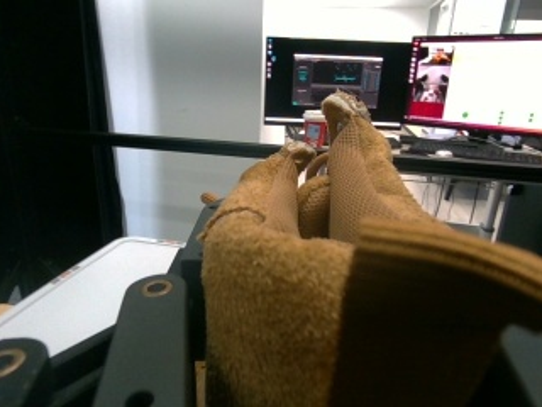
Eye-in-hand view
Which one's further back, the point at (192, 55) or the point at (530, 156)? the point at (192, 55)
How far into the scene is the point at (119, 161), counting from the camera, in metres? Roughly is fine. ~1.8 metres
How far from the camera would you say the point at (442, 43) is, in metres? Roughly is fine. ~1.4 metres
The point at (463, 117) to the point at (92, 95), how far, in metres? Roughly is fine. ~1.4 metres
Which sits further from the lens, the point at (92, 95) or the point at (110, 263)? the point at (92, 95)
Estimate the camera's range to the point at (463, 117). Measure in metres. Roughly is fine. ~1.5 metres
